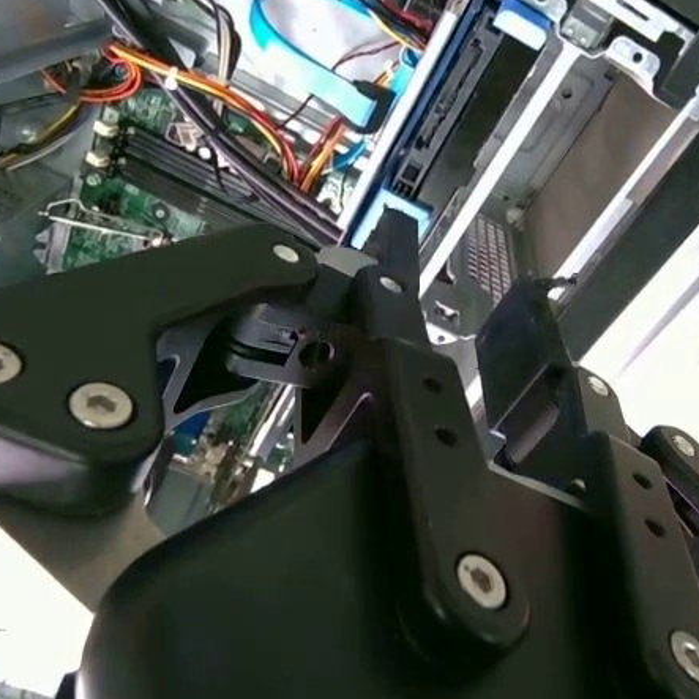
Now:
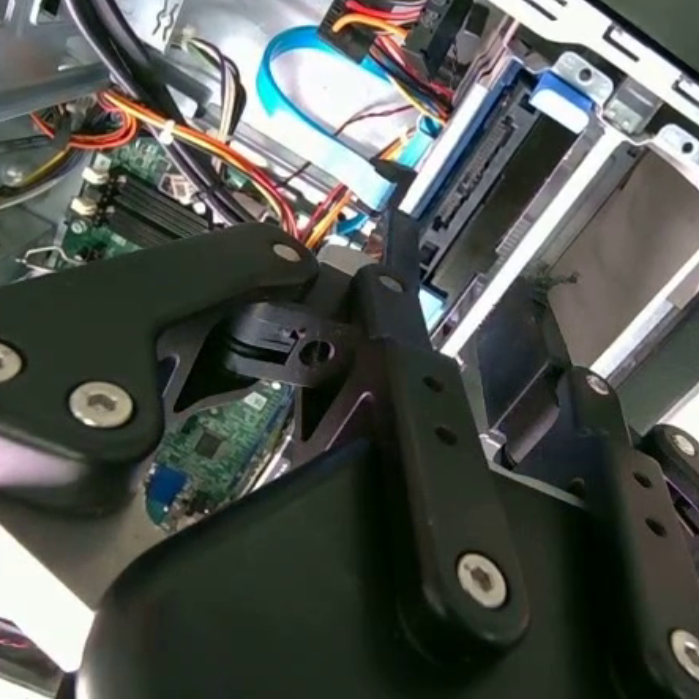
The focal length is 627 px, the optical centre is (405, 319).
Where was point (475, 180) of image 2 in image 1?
[450, 100]
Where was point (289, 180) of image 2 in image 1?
[287, 123]
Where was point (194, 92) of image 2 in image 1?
[192, 43]
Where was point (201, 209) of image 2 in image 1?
[206, 154]
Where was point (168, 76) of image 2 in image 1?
[167, 28]
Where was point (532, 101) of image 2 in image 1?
[495, 23]
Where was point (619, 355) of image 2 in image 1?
[587, 251]
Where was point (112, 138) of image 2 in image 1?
[119, 90]
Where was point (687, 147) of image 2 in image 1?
[637, 57]
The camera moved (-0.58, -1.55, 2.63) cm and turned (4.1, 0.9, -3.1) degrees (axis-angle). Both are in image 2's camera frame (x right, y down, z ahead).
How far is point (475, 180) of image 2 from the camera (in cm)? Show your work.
Same point in image 1: (450, 100)
Lens distortion: small
With the camera's turn undone = (450, 100) rotated by (-4.1, -0.9, 3.1) degrees = (450, 152)
Parallax in y = 152 − 180 = -28 px
Pixels from centre = 152 − 319 = -167 px
Depth = (focal length × move down − pixels from centre × move ahead) / parallax = (627 × (-1.55) − (-167) × 2.63) / (-28) = (-971.85 − (-439.21)) / (-28) = -532.64 / (-28) = 19.0 cm
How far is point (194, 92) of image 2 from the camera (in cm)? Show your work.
Same point in image 1: (192, 43)
Lens distortion: small
With the camera's turn undone = (192, 43) rotated by (-4.1, -0.9, 3.1) degrees = (201, 83)
Parallax in y = 83 − 92 = -9 px, too small to triangulate
Depth ≈ 32.7 cm
